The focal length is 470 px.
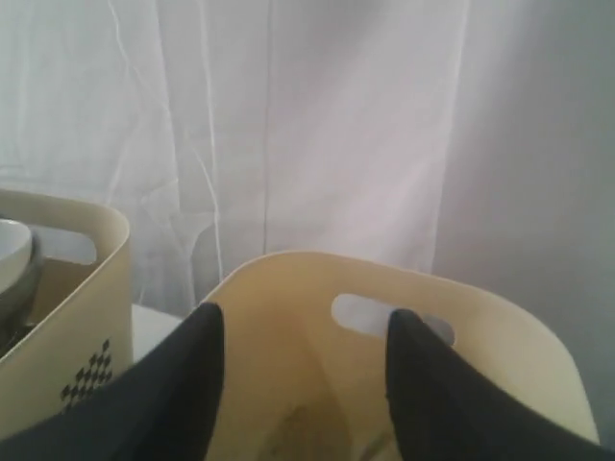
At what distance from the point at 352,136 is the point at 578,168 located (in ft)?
0.527

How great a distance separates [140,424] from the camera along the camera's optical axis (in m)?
0.065

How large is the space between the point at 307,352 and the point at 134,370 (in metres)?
0.261

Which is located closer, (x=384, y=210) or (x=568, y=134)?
(x=568, y=134)

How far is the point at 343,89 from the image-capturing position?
362 mm

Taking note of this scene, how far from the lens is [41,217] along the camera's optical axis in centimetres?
33.1

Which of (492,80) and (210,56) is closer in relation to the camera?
(492,80)

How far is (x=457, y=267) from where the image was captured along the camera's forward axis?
0.392 meters

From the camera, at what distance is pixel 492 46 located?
1.038 ft

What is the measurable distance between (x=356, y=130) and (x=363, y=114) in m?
0.014

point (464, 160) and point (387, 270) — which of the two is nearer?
point (387, 270)

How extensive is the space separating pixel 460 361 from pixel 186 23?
370 mm

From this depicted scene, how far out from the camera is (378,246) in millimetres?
408

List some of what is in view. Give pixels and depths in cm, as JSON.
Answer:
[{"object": "circle bin", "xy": [57, 288], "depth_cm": 33.4}, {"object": "triangle bin", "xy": [479, 337], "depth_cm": 27.4}]

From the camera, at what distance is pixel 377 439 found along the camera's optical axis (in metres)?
0.349

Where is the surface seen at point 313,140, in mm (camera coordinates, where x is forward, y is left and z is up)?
(388, -6, 58)

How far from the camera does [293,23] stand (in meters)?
0.355

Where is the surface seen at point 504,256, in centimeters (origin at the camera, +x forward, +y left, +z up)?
(37.5, -15.6, -3.6)
